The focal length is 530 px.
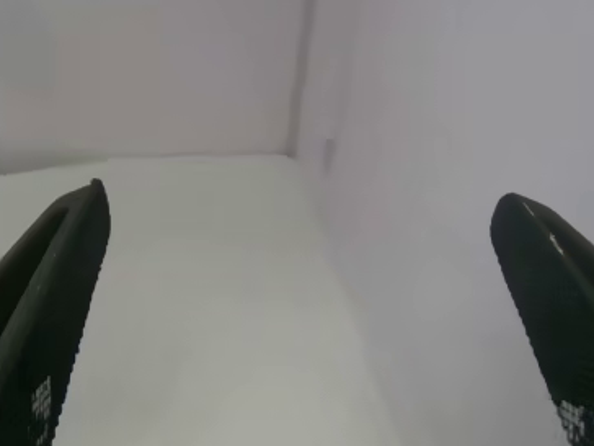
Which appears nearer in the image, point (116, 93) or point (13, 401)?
point (13, 401)

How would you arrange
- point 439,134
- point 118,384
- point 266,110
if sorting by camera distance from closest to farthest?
point 439,134
point 118,384
point 266,110

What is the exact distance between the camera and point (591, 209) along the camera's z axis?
26.1 cm

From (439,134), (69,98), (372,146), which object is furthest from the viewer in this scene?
(69,98)

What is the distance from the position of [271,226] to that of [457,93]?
0.309m

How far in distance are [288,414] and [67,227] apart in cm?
38.1

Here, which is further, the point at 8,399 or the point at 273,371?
the point at 273,371

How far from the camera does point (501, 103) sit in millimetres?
323

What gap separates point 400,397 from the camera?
44.9cm

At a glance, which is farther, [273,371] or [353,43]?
[353,43]

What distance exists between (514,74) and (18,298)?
0.981 feet

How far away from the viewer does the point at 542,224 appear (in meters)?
0.107

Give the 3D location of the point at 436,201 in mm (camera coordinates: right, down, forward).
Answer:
(101, -15, 395)

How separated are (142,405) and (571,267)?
1.315ft

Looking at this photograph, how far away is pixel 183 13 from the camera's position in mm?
610

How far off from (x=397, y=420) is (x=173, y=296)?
0.239 meters

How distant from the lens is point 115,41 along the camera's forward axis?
609 millimetres

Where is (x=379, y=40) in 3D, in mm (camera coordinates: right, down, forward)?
(73, -163, 479)

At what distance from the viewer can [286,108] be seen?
2.361ft

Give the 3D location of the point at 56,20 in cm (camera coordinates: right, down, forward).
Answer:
(-27.1, -22.8, 57.9)

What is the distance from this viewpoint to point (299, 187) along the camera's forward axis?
69.6 centimetres

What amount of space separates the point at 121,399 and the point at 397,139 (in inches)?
12.43

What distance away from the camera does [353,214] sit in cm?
54.6
